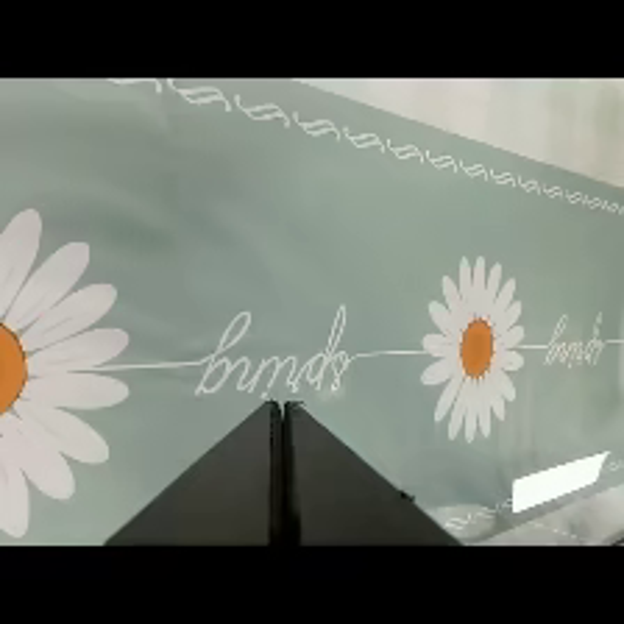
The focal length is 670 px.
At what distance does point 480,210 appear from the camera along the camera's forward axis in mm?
436

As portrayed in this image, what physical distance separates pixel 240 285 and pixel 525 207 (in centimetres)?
25.9

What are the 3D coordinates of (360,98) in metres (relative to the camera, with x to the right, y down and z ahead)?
(0.037, -0.119, 0.354)

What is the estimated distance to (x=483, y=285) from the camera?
1.454 feet

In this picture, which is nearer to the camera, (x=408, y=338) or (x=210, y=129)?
(x=210, y=129)

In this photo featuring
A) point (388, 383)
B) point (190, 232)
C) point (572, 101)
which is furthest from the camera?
point (572, 101)

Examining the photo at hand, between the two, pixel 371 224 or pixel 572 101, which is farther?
pixel 572 101

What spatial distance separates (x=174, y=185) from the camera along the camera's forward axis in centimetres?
28.1

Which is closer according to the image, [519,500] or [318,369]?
[318,369]

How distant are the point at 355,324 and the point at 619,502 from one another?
1.353ft

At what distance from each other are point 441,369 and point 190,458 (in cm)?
18.7

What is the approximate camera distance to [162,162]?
27.6 centimetres

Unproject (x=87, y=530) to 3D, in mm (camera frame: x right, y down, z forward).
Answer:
(-80, 82, 264)

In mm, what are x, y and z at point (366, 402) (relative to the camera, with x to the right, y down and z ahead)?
(42, 44, 371)

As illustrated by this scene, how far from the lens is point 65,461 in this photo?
25.6 cm

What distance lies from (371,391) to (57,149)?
0.209 meters

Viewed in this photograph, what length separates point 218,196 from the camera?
0.972 ft

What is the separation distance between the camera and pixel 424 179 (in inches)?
15.55

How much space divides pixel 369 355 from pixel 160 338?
0.133 meters

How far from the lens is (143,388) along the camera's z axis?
0.277 meters

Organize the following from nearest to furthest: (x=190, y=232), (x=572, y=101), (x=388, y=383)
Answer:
1. (x=190, y=232)
2. (x=388, y=383)
3. (x=572, y=101)

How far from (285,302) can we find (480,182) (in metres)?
0.185

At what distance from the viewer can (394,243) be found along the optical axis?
37.9 centimetres
